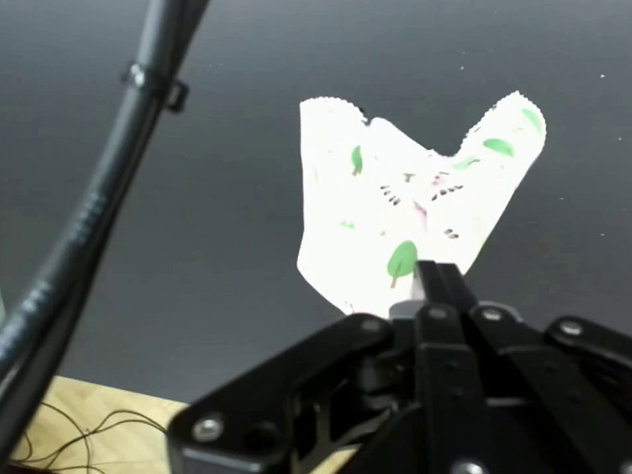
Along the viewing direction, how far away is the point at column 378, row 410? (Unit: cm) Approx. 12.2 cm.
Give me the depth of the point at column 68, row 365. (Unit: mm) Approx. 752 mm.
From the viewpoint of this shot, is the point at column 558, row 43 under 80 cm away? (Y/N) Y.
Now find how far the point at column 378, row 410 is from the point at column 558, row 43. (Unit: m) Approx. 0.411 m.
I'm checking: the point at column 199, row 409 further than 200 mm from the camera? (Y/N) N.
